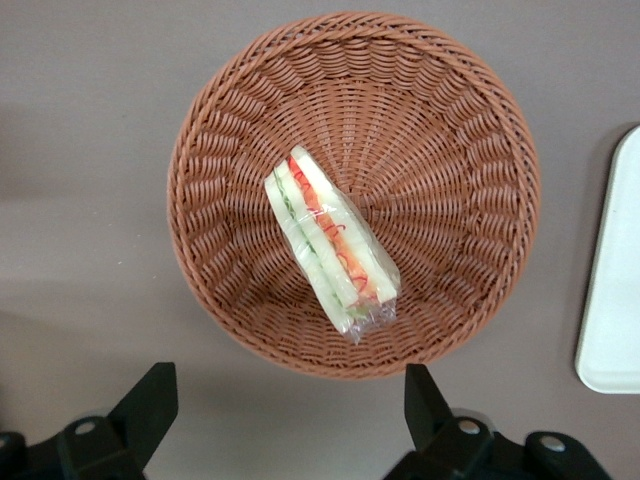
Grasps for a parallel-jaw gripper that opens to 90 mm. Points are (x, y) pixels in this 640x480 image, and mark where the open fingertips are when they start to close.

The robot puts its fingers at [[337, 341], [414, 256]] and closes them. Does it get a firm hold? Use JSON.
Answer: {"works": true}

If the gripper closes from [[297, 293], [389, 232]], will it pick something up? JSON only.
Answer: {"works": true}

